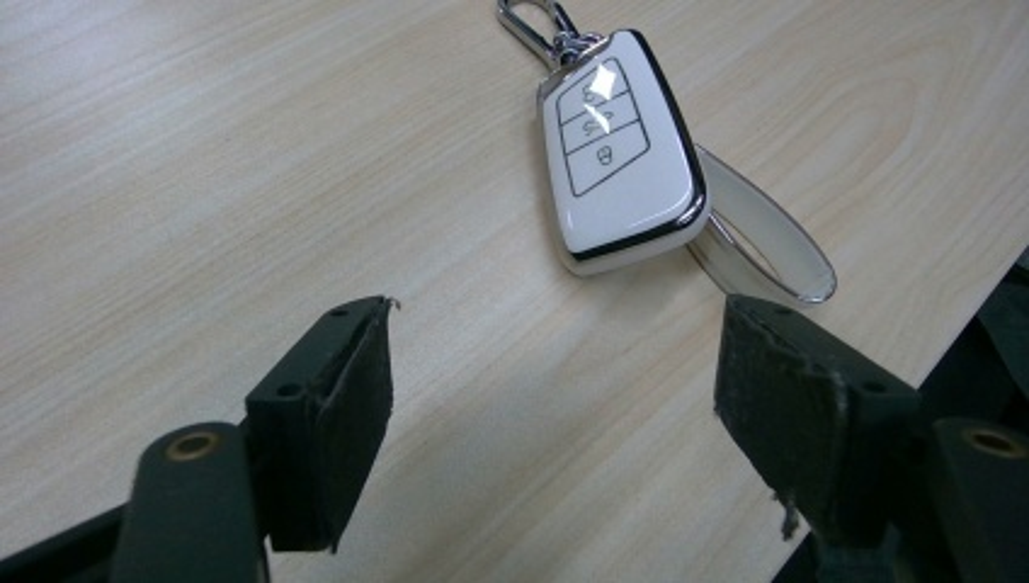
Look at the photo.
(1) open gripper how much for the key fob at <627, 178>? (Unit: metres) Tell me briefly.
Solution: To grasp the key fob at <627, 178>, the gripper must open about 0.037 m.
